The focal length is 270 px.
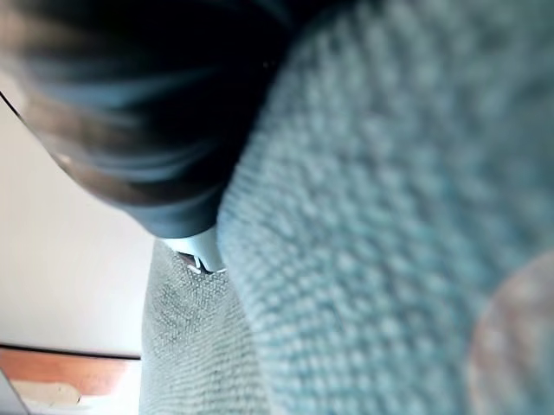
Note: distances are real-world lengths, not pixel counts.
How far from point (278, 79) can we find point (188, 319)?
0.327ft

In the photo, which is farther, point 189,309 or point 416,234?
point 189,309

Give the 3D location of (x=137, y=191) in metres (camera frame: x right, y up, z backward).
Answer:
(-0.033, 0.008, -0.071)

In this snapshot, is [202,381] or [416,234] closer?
[416,234]

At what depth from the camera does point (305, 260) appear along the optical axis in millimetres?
62

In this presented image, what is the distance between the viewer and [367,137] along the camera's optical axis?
5.5 cm

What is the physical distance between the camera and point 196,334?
11.1cm

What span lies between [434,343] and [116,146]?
0.08 meters

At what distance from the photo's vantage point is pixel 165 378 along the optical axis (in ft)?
0.41

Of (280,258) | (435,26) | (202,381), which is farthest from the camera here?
(202,381)

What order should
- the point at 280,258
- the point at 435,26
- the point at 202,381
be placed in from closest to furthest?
the point at 435,26
the point at 280,258
the point at 202,381

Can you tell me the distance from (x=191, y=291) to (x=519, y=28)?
0.12 m

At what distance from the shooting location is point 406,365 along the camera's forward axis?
0.169ft

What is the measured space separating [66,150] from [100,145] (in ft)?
0.04

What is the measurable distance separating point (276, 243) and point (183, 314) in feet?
0.24

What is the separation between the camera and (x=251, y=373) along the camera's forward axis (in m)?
0.09

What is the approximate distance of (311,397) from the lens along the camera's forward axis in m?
0.06

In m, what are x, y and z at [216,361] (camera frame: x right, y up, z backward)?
(-0.017, -0.050, -0.097)

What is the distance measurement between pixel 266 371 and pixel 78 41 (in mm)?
80

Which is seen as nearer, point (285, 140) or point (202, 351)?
point (285, 140)

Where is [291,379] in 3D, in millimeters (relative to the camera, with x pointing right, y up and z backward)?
(7, -39, -67)

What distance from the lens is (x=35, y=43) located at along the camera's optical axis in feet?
0.14

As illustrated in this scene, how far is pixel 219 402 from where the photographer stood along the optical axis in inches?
3.71
